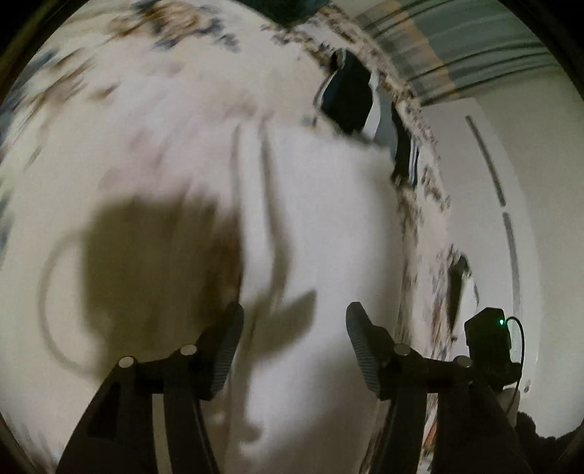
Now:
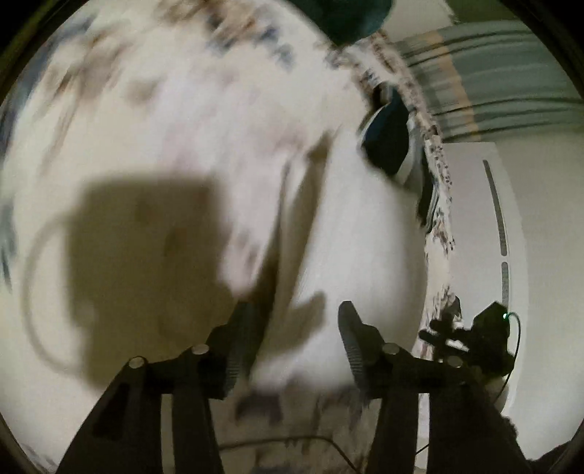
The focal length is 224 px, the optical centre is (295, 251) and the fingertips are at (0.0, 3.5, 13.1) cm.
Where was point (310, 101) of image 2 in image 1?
[260, 74]
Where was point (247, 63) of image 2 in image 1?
[193, 53]
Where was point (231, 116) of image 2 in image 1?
[182, 99]
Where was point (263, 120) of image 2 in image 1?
[213, 96]
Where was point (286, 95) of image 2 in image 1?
[234, 73]
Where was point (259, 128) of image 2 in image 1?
[209, 104]
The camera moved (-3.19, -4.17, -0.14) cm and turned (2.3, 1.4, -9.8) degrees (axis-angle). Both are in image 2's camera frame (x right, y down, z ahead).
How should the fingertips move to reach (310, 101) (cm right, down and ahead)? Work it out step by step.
Match in image 1: (260, 74)
Lens distortion: too large to triangulate
Estimated depth ≈ 24.1 cm
Right of the camera ≈ 1.9 cm
Down from the camera ≈ -19.4 cm
Offset = (right, down, depth) - fingertips = (1.9, -19.4, 24.1) - (0.0, 3.5, 13.1) = (1.9, -22.9, 11.0) cm
Between the fingers? no
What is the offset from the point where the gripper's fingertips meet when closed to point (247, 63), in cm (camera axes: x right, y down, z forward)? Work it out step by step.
Match in image 1: (193, 53)
Lens distortion: too large to triangulate
Estimated depth ≈ 17.5 cm
Right of the camera ≈ -5.2 cm
Down from the camera ≈ -20.4 cm
Offset = (right, down, depth) - fingertips = (-5.2, -20.4, 17.5) - (0.0, 3.5, 13.1) = (-5.2, -23.9, 4.4) cm
Between the fingers? no
